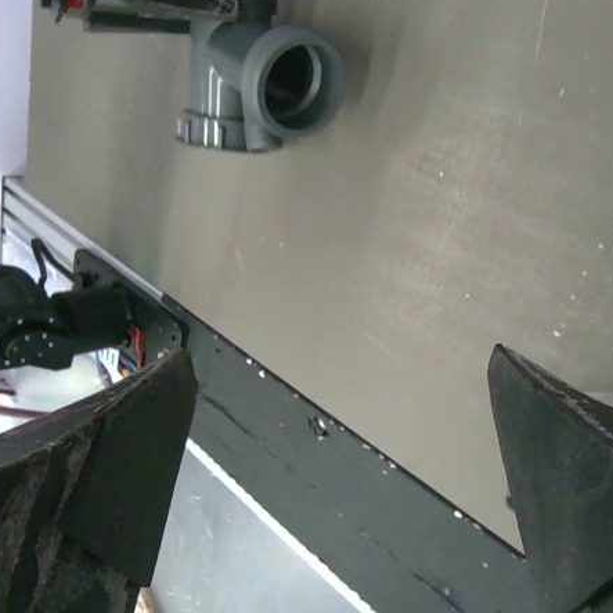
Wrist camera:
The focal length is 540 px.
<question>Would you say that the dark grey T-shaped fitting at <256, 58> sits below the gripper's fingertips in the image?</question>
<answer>no</answer>
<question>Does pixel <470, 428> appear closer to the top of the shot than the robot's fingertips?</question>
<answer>no</answer>
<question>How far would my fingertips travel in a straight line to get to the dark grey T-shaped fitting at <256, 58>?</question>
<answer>~220 mm</answer>
